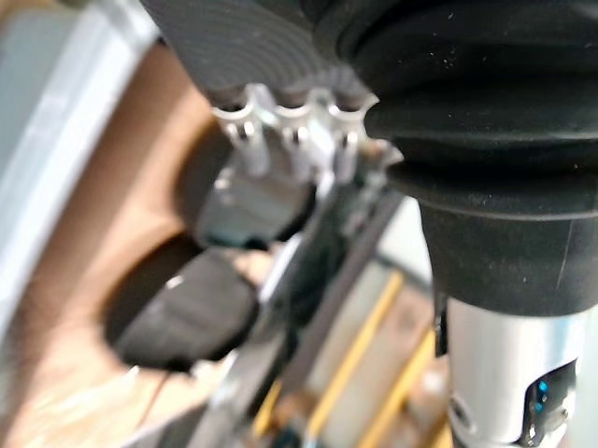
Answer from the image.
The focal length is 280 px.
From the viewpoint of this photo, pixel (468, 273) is 67 mm away.
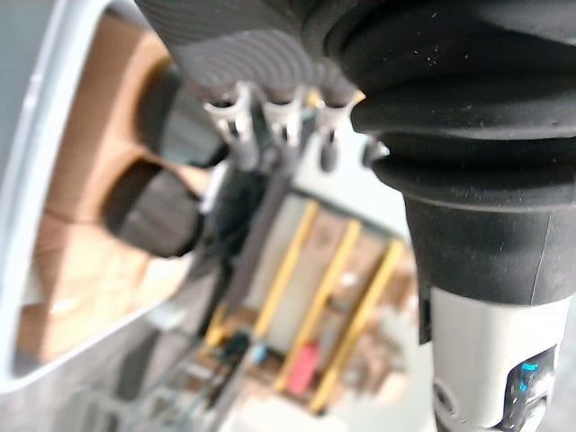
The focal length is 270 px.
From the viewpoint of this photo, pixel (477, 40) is 44 mm away.
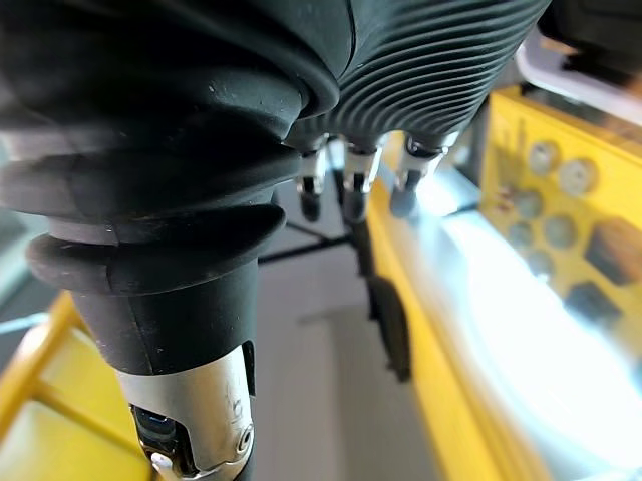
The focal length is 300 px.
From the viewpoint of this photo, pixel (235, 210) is 62 mm away.
